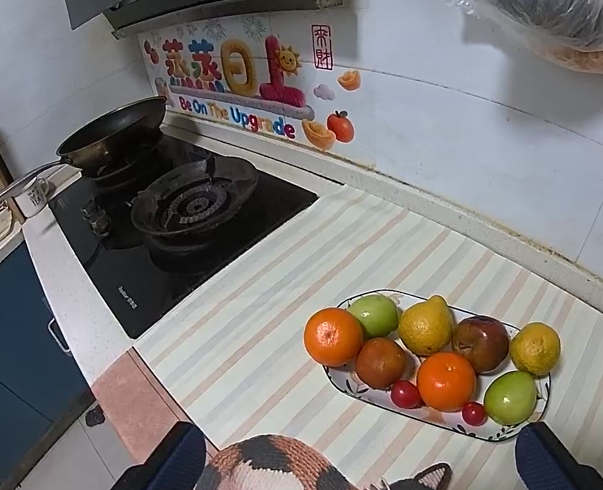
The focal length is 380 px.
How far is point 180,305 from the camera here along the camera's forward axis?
54.5 cm

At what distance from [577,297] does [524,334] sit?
20.4 centimetres

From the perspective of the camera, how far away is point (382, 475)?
32.7 cm

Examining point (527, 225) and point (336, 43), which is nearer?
point (527, 225)

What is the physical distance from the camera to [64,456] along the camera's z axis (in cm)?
113.0

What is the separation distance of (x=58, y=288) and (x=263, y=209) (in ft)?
1.42

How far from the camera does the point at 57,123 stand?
0.96 meters

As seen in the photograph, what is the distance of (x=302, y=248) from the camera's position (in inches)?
23.50

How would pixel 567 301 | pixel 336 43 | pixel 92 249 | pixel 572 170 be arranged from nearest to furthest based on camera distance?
pixel 572 170, pixel 567 301, pixel 336 43, pixel 92 249

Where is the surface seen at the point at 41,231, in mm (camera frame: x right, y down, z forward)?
(-679, -67, 823)

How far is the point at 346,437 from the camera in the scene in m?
0.37

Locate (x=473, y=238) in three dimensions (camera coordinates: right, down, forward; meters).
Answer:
(0.268, -0.017, 0.555)

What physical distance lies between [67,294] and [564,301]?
0.84 meters

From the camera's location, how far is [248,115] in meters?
0.84

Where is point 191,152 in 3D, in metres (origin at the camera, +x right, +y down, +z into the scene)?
(-0.282, -0.241, 0.930)

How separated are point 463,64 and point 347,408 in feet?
1.47

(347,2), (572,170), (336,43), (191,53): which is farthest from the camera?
(191,53)

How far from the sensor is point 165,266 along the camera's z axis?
0.61 m

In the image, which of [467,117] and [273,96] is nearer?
[467,117]

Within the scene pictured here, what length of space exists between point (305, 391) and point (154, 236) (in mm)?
424

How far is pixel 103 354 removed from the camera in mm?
502

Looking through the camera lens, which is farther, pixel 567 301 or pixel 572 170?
pixel 567 301

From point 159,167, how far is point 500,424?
2.939 ft
